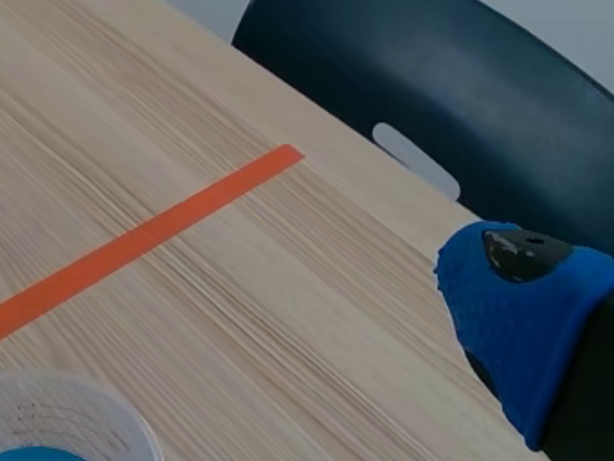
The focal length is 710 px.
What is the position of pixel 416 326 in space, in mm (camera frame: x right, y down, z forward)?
(68, 61, 456)

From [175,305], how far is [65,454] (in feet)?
0.439

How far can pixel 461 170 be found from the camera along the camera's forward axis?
65.5 cm

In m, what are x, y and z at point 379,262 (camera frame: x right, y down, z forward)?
(0.047, 0.021, 0.487)

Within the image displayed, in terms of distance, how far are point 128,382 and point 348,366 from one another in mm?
129

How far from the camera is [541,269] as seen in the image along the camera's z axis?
9.8 cm

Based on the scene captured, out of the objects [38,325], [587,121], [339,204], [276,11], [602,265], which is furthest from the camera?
[276,11]

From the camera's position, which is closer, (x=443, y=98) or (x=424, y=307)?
(x=424, y=307)

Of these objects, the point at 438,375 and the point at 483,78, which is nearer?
the point at 438,375

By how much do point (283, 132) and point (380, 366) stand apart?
214mm

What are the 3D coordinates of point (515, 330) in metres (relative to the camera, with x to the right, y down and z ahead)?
(0.029, 0.014, 0.102)

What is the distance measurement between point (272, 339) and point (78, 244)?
132 millimetres

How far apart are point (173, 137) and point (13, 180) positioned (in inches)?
4.87

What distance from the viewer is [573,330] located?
0.093m

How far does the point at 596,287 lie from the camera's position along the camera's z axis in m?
0.091

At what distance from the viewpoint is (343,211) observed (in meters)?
0.512

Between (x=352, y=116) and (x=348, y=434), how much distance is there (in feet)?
1.256

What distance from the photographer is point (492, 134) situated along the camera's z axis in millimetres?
629

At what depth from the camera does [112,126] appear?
0.504m

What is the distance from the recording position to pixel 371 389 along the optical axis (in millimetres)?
413

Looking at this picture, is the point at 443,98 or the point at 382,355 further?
the point at 443,98

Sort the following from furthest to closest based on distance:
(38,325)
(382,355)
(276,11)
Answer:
(276,11), (382,355), (38,325)

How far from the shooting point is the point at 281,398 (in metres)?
0.391
